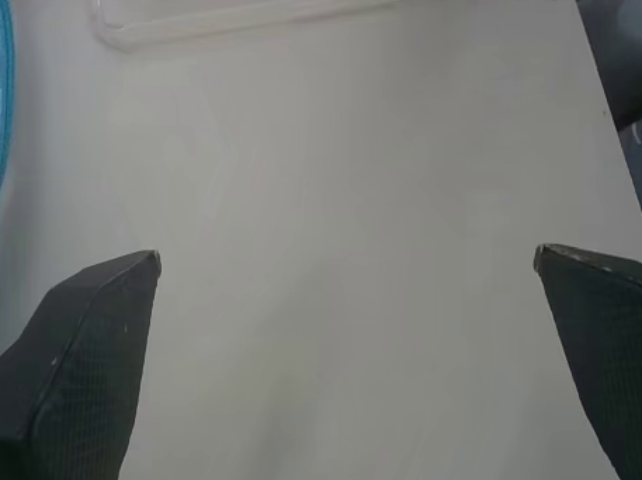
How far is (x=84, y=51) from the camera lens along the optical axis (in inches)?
8.98

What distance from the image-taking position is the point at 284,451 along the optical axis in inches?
6.45

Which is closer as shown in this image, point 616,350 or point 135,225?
point 616,350

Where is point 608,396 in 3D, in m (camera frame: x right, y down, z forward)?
(0.041, 0.022, 0.082)

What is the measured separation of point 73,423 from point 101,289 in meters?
0.018

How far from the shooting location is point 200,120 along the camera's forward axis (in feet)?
0.716

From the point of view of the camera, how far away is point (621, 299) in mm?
79

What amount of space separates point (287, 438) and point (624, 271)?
4.50 inches

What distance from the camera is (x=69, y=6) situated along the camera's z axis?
0.773 ft

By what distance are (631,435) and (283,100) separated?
17.5cm

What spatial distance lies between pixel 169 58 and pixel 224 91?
0.099 feet

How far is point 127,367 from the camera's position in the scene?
3.14 inches

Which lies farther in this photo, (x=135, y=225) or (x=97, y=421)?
(x=135, y=225)

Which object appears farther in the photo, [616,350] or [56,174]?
[56,174]

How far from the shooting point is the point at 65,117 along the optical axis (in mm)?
216

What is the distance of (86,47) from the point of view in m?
0.229

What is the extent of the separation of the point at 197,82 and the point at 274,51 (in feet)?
0.114

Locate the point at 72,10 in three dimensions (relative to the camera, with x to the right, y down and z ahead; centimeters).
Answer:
(-11.0, -10.2, 23.5)

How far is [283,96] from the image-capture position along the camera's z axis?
0.727 ft

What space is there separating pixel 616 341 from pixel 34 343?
0.077 metres

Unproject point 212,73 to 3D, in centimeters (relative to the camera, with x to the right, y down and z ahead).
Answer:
(-4.5, -6.9, 22.6)
